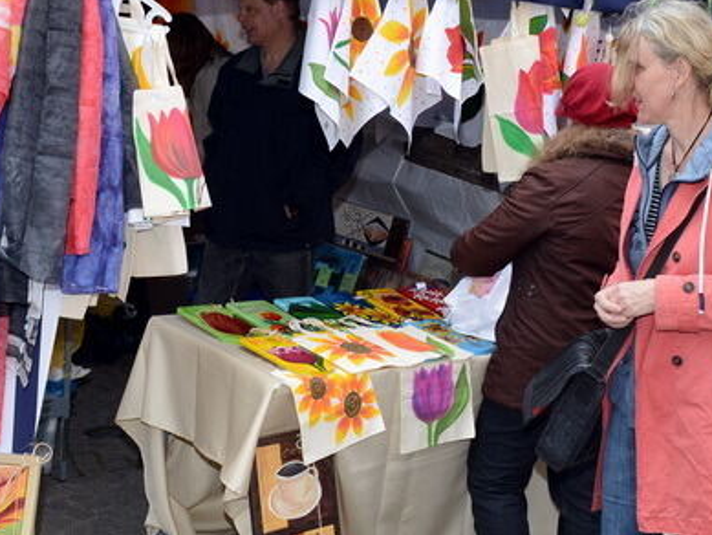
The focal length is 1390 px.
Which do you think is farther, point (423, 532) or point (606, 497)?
point (423, 532)

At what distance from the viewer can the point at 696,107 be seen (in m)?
3.14

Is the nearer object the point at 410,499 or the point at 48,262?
the point at 48,262

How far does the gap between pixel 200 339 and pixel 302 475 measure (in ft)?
1.85

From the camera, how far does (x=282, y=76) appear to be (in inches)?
201

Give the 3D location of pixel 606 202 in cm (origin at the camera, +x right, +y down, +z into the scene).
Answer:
(68, -17, 370)

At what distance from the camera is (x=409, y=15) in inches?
164

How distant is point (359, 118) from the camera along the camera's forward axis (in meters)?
4.28

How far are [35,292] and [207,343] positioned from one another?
694mm

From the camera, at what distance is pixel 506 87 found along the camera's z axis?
4359mm

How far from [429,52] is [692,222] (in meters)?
1.34

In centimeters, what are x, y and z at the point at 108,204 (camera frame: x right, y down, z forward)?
(-59, -15, 338)

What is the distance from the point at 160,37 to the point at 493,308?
1.39m

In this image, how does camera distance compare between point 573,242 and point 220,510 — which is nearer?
point 573,242

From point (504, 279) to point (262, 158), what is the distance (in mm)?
1183

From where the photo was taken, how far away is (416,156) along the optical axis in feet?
20.3

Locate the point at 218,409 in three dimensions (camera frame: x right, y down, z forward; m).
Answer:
(-0.38, 0.39, 3.92)

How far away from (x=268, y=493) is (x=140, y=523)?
4.89 ft

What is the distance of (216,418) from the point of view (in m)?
3.92

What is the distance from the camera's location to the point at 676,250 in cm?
311

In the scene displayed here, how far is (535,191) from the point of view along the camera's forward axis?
3725 mm
